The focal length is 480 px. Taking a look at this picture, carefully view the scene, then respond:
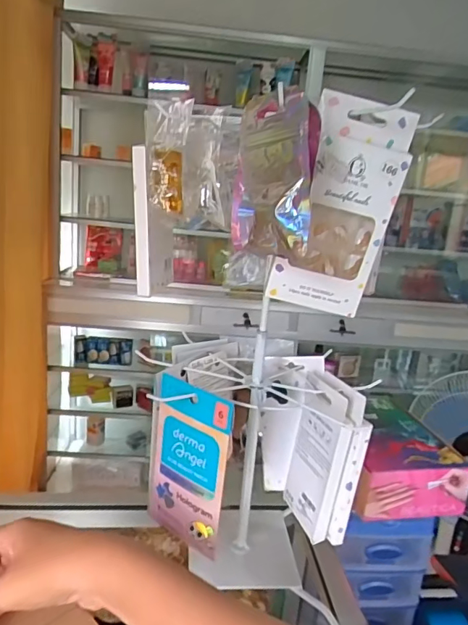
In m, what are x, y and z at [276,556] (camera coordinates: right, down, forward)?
(0.042, 0.244, 0.480)

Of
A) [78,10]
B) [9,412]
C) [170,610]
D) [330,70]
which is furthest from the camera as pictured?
[330,70]

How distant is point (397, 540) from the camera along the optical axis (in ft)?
2.007

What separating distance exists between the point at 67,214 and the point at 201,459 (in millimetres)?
1781

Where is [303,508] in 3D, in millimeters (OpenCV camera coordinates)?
(66, 185, 453)

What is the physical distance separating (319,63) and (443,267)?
114.6 centimetres

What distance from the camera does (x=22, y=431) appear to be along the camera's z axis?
158.0cm

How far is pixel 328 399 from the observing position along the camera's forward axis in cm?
43.3

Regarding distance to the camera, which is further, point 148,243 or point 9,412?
point 9,412

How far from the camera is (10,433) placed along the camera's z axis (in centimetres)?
151.2

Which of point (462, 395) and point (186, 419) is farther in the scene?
point (462, 395)

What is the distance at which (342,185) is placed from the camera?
0.324 metres

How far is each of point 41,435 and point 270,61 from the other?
1.632m

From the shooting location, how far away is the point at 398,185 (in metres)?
0.323

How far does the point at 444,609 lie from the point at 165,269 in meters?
0.625

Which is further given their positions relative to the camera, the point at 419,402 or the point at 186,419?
the point at 419,402

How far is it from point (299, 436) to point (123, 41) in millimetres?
1728

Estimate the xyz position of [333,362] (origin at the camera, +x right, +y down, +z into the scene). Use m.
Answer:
(0.407, 0.203, 1.960)

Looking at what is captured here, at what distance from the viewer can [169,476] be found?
420mm

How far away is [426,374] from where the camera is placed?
2.111 metres

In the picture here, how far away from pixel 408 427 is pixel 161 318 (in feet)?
4.407

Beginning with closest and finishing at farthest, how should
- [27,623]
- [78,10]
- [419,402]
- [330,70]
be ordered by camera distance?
1. [27,623]
2. [419,402]
3. [78,10]
4. [330,70]

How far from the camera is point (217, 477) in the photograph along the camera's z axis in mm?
385
